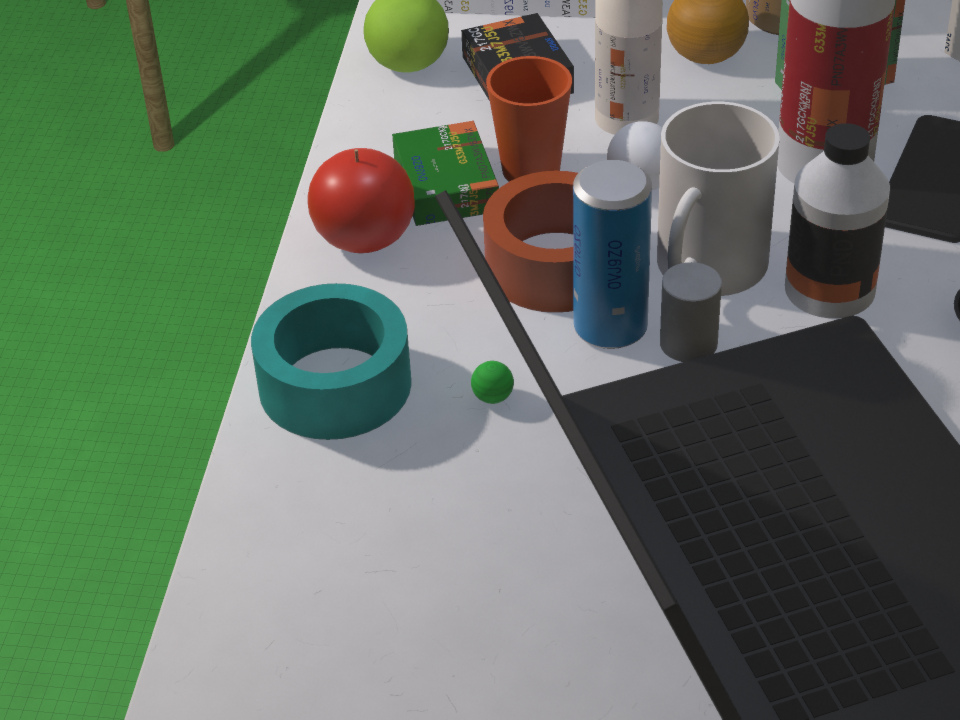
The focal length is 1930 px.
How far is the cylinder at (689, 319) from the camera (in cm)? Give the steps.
Physical span: about 7.0 cm
Edge pixels: (687, 360), (693, 262)
Apparent span = sqrt((693 - 687)^2 + (360 - 262)^2) = 98 px
Depth = focal length * physical span / apparent span = 1930 * 7.0 / 98 = 137.9 cm
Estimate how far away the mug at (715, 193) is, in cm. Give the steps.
Physical span: about 11.9 cm
Edge pixels: (709, 266), (723, 102)
Apparent span = sqrt((723 - 709)^2 + (266 - 102)^2) = 165 px
Depth = focal length * physical span / apparent span = 1930 * 11.9 / 165 = 139.2 cm
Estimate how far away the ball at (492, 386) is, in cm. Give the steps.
Physical span: about 2.9 cm
Edge pixels: (492, 361), (492, 403)
Apparent span = 403 - 361 = 42 px
Depth = focal length * physical span / apparent span = 1930 * 2.9 / 42 = 133.3 cm
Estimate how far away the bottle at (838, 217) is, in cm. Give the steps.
Physical span: about 14.5 cm
Edge pixels: (828, 317), (848, 123)
Apparent span = sqrt((848 - 828)^2 + (317 - 123)^2) = 195 px
Depth = focal length * physical span / apparent span = 1930 * 14.5 / 195 = 143.5 cm
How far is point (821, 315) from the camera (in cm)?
138.7
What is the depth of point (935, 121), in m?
1.540
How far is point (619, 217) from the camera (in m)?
1.285
